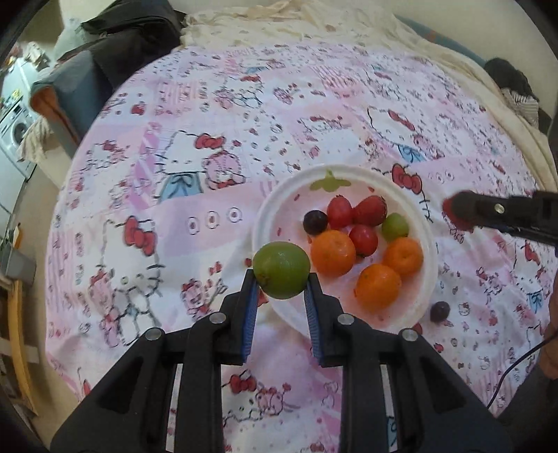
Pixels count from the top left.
the surface at [323, 373] range from camera: 15 centimeters
the surface at [402, 322] range from camera: 16 centimeters
the surface at [262, 81] range from camera: 35 centimeters
the surface at [175, 201] range from camera: 21 centimeters
the surface at [305, 52] range from camera: 46 centimeters
the surface at [379, 311] range from camera: 18 centimeters
camera-to-surface at [346, 324] distance: 7 centimeters
point-to-point distance the surface at [402, 322]–the surface at [323, 373]: 9 centimeters
